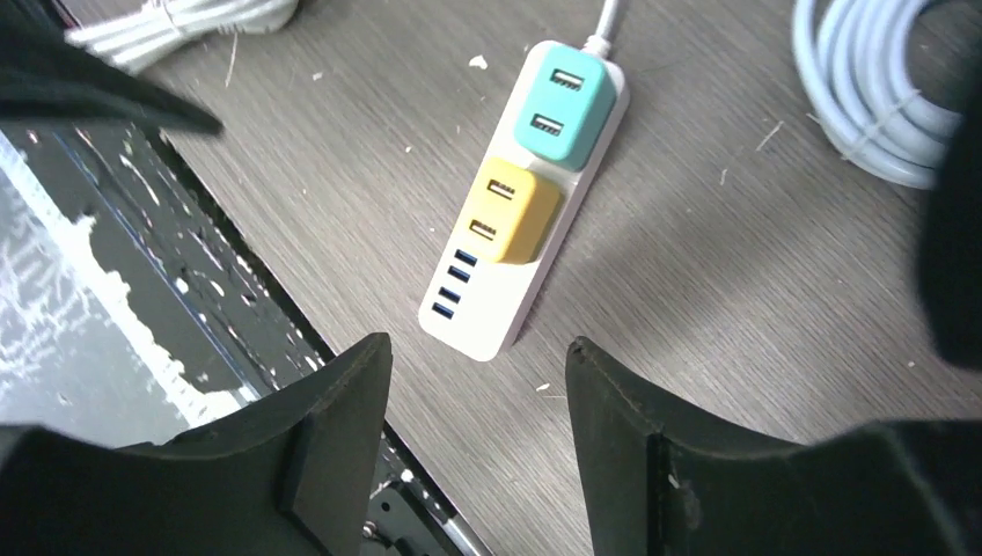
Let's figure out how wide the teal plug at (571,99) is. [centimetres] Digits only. 3.3
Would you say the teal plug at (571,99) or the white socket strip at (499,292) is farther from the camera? white socket strip
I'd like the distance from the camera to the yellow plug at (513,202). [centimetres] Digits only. 19.9
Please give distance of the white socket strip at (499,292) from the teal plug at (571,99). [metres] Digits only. 0.101
